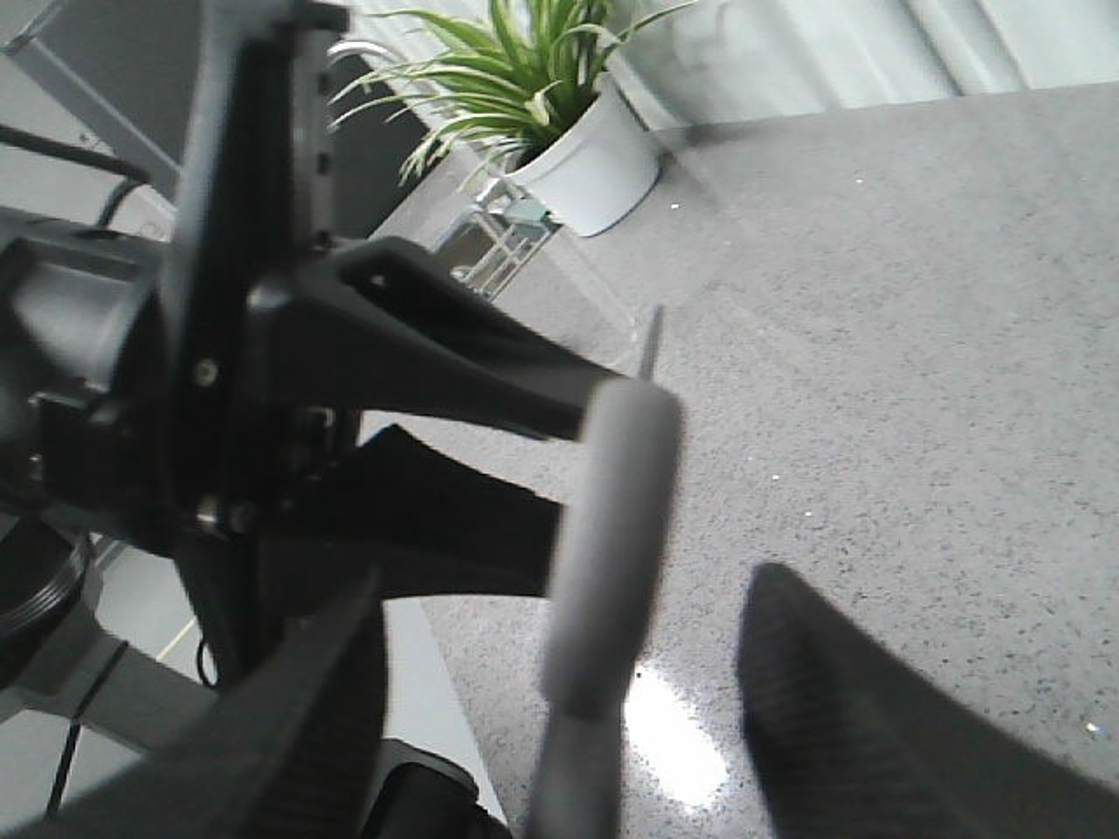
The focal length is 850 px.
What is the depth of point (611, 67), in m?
1.157
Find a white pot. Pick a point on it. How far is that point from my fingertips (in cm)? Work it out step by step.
Where the fingertips would meet: pixel (571, 633), depth ≈ 11.7 cm
White pot: pixel (591, 175), depth ≈ 104.8 cm
Forward = object depth − fingertip depth = 104.8 − 11.7 = 93.1 cm
Right of the fingertips ≈ 3.1 cm
Down from the fingertips ≈ -30.8 cm
Total distance = √(forward² + right² + down²) = √(93.1² + 3.1² + (-30.8)²) = 98.1 cm
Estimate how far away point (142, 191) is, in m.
0.195
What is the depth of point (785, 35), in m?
0.840
